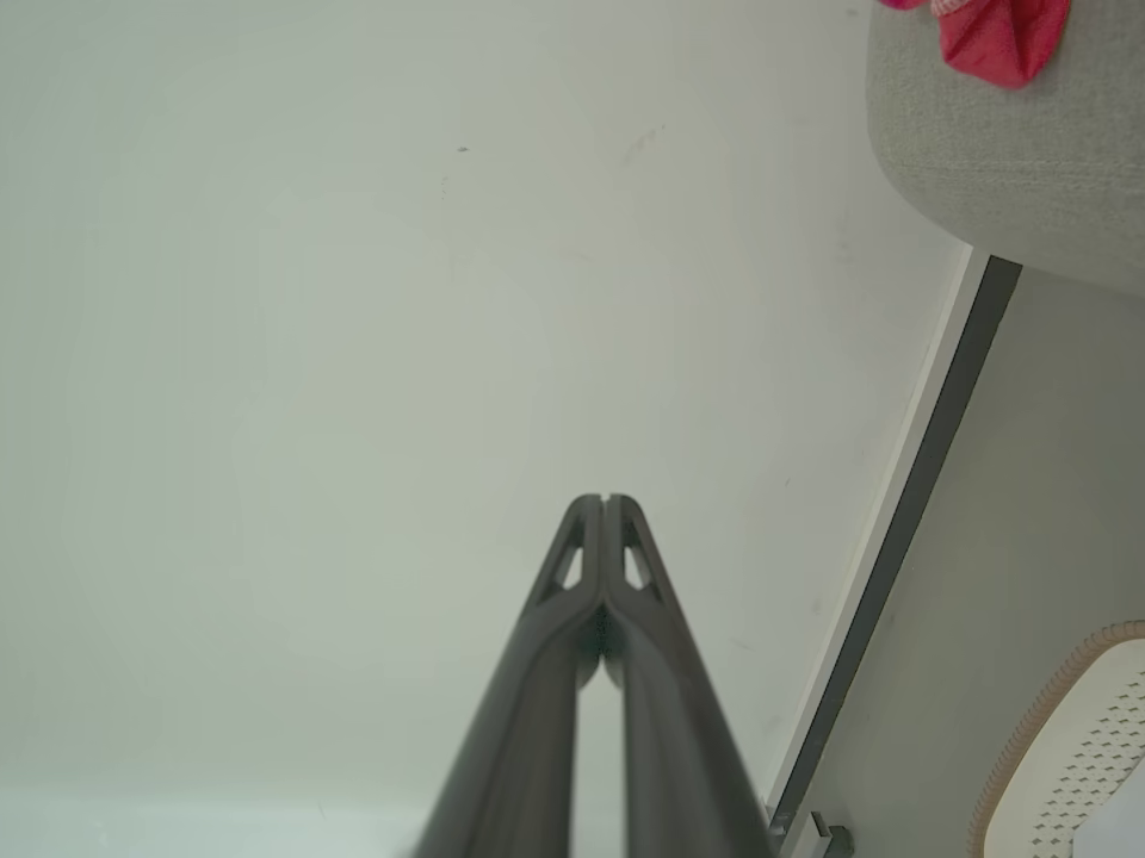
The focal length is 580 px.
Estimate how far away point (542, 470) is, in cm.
69.4
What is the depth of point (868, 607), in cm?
81.0
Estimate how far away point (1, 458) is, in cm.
63.8
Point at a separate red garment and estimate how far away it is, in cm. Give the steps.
Pixel: (1002, 33)
Endpoints: (941, 44), (1057, 44)
Size in pixels = 1057 - 941 = 116 px
Physical size ~ 3.6 cm
Depth = focal length * physical size / size in pixels = 580 * 3.6 / 116 = 18.0 cm
